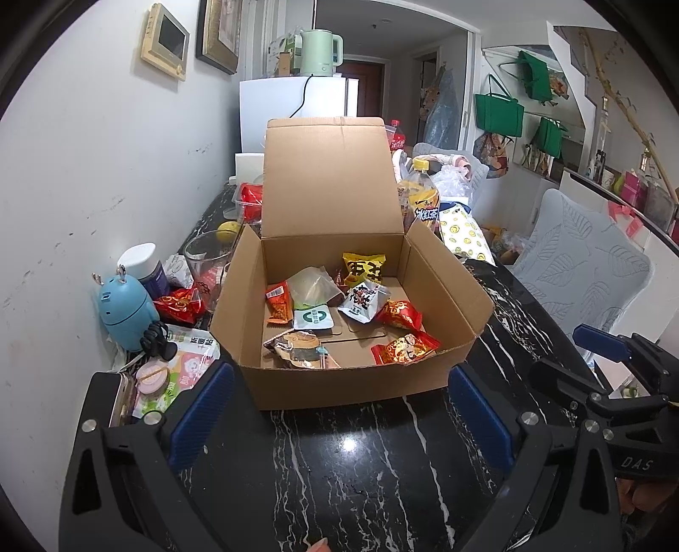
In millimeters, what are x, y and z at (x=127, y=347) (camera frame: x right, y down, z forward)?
(-294, 84, 270)

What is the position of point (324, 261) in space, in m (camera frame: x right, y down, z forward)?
(-0.021, -0.042, 0.428)

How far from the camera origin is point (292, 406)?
0.258 metres

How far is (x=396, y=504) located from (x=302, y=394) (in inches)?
5.81

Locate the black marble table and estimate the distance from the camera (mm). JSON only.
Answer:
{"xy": [340, 467], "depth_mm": 212}

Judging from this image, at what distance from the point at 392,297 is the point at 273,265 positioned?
201 mm

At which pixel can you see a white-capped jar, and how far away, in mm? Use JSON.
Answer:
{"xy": [142, 266], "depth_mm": 311}

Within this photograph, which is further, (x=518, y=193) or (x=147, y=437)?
(x=518, y=193)

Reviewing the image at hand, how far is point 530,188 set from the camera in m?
1.700

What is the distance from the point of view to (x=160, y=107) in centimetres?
37.5

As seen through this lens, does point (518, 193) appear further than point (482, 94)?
Yes

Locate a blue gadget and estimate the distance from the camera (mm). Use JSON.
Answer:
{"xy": [123, 308], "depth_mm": 248}

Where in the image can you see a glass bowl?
(206, 259)

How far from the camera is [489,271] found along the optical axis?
1.672 feet

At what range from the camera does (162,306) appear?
1.072 ft

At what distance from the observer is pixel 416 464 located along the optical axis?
0.213m

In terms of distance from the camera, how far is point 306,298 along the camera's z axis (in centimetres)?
36.5

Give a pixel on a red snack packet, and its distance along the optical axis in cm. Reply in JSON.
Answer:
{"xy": [178, 304], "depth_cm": 34.3}

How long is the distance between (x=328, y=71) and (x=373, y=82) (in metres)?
3.036

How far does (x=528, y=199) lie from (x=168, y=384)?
249.6cm

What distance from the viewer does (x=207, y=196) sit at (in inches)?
30.10

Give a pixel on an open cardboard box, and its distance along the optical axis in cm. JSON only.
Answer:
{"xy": [352, 382], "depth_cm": 23.1}

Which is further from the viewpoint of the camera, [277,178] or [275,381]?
[277,178]
